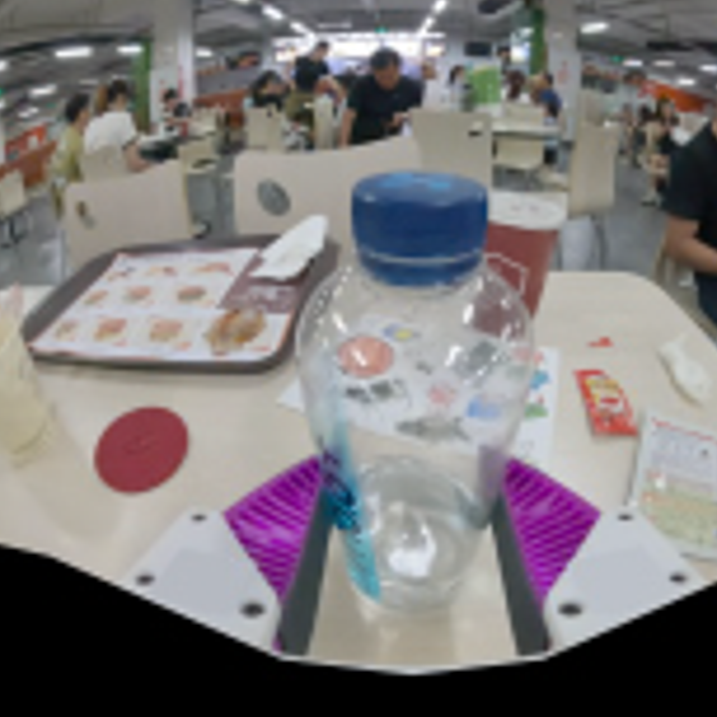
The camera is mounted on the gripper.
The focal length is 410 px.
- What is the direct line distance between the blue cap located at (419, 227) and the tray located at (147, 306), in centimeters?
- 46.5 cm
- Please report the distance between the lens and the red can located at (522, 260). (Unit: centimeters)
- 32.0 cm
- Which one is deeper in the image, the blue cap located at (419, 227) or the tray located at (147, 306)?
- the tray
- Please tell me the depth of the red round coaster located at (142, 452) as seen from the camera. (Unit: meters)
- 0.284 m
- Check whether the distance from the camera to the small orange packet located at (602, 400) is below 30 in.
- yes
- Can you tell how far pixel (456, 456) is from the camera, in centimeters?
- 8.6 cm
